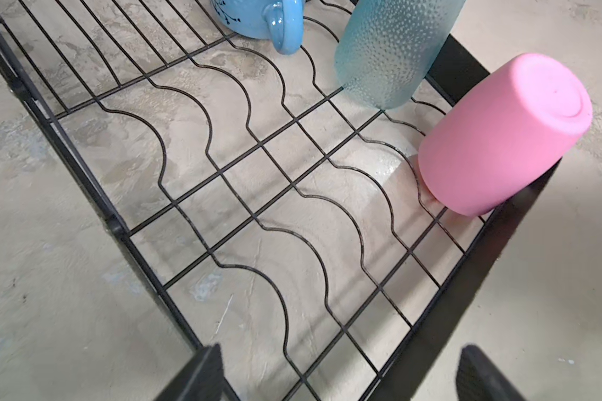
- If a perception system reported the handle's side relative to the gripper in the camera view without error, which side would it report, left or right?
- Left
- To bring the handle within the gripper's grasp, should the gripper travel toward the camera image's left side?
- Yes
